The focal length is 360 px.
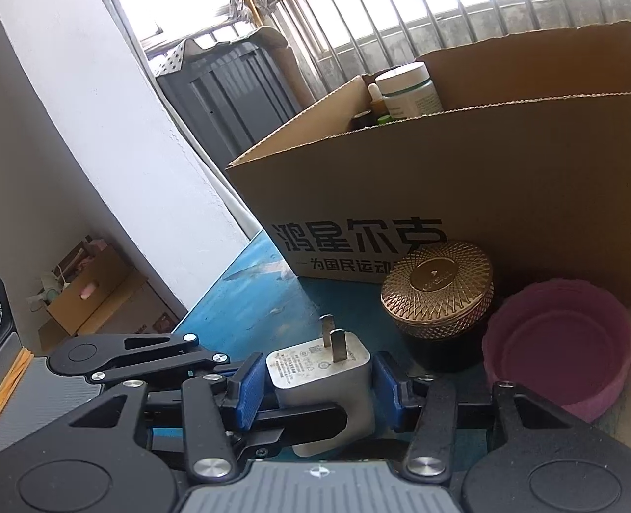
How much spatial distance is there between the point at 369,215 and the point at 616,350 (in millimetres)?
149

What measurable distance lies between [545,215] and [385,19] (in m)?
1.593

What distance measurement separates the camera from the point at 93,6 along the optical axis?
0.645 meters

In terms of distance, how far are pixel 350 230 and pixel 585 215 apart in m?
0.138

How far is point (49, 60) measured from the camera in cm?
59.7

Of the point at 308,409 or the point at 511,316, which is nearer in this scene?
the point at 308,409

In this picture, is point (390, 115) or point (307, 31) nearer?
point (390, 115)

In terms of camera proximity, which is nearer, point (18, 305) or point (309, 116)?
point (309, 116)

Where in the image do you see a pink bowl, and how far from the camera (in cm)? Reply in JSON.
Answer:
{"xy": [561, 357], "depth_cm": 13.5}

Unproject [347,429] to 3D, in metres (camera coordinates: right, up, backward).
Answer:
(0.014, -0.073, -0.143)

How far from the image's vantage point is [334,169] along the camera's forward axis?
0.196m

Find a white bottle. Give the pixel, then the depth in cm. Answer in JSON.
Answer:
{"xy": [409, 89], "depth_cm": 29.0}

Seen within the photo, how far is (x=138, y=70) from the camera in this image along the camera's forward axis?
0.766 m

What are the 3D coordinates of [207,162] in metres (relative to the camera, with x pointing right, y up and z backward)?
(-0.311, 0.273, -1.007)

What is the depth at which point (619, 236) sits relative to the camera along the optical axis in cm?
11.8

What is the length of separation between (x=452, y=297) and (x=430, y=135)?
2.78 inches

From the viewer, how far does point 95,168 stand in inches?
28.38

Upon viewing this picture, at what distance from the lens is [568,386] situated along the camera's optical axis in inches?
4.84

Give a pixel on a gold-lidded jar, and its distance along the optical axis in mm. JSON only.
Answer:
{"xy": [438, 303], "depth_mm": 152}

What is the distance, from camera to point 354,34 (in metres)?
1.479
